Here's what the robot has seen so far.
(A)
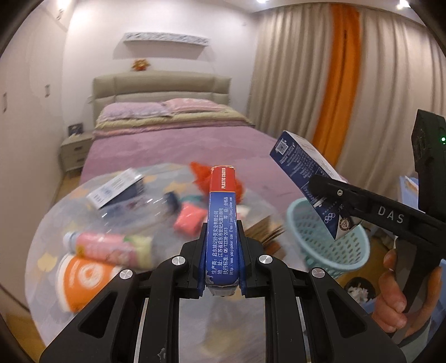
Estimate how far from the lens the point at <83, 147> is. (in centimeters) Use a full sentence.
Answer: The point at <83, 147> sits 143 cm from the camera.
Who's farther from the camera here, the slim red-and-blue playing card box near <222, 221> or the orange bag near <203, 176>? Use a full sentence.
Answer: From the camera's viewpoint, the farther of the slim red-and-blue playing card box near <222, 221> and the orange bag near <203, 176> is the orange bag.
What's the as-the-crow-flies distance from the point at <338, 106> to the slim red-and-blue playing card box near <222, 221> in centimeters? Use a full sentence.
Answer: The distance from the point at <338, 106> to the slim red-and-blue playing card box near <222, 221> is 202 cm.
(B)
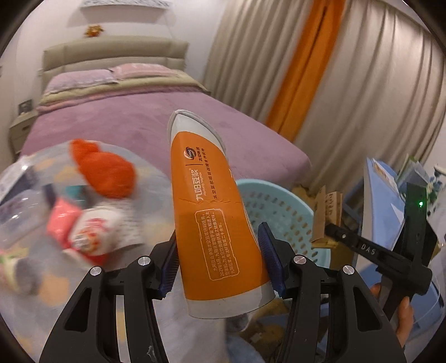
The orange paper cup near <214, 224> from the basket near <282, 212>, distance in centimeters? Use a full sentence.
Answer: As the crow flies, the orange paper cup near <214, 224> to the basket near <282, 212> is 35 cm.
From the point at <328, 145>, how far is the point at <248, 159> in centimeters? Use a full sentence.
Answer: A string stretched from the point at <328, 145> to the point at <248, 159> would measure 113 cm.
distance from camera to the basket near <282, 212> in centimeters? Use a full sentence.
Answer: The distance from the camera to the basket near <282, 212> is 41 cm.
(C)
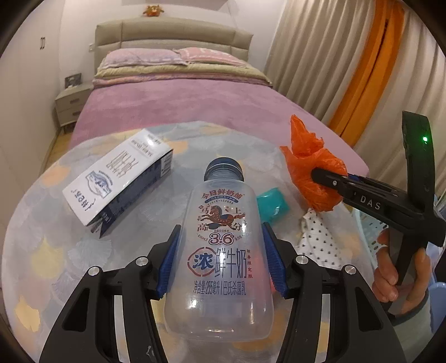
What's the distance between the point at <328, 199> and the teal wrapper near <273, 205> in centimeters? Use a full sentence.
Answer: The estimated distance from the teal wrapper near <273, 205> to the point at <328, 199> is 7 cm.
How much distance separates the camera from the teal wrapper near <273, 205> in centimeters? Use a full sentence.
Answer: The z-distance from the camera to the teal wrapper near <273, 205> is 19 cm.
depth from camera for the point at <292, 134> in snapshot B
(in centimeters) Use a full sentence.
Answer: The range from the camera to the point at <292, 134> in snapshot B is 170 cm.
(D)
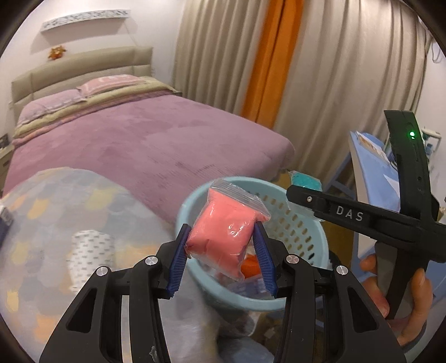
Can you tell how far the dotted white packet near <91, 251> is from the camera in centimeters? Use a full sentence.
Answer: Measured from the camera, the dotted white packet near <91, 251> is 15 cm away.
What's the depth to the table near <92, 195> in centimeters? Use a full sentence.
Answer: The estimated depth of the table near <92, 195> from the camera is 22 cm.
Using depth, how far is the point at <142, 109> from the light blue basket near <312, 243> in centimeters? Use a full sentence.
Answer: Measured in 3D, the distance from the point at <142, 109> to the light blue basket near <312, 243> is 135 cm.
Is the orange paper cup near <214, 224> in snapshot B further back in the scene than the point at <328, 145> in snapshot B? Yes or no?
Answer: No.
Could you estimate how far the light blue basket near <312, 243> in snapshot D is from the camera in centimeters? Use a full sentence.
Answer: The light blue basket near <312, 243> in snapshot D has a depth from the camera of 29 cm.
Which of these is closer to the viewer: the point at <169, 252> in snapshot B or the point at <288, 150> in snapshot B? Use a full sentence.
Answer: Comparing how far the point at <169, 252> in snapshot B and the point at <288, 150> in snapshot B are from the camera, the nearer is the point at <169, 252> in snapshot B.
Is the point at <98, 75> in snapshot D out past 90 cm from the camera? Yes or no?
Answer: Yes.
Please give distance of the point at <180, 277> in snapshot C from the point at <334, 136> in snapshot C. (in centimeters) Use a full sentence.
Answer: The point at <180, 277> in snapshot C and the point at <334, 136> in snapshot C are 141 cm apart.
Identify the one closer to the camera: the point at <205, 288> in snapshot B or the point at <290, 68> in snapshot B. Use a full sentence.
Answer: Comparing how far the point at <205, 288> in snapshot B and the point at <290, 68> in snapshot B are from the camera, the nearer is the point at <205, 288> in snapshot B.
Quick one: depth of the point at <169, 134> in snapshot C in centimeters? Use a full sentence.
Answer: The camera sees the point at <169, 134> in snapshot C at a depth of 27 cm.
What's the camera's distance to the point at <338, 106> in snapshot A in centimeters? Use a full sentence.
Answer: The point at <338, 106> in snapshot A has a depth from the camera of 142 cm.
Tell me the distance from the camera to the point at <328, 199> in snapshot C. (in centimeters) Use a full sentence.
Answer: Seen from the camera, the point at <328, 199> in snapshot C lies at a depth of 18 cm.
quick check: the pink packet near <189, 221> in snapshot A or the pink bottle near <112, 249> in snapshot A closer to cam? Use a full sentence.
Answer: Weighing the pink packet near <189, 221> in snapshot A against the pink bottle near <112, 249> in snapshot A for camera distance, the nearer is the pink bottle.
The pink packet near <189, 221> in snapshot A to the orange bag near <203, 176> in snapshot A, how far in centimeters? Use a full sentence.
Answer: From the pink packet near <189, 221> in snapshot A to the orange bag near <203, 176> in snapshot A it is 10 cm.
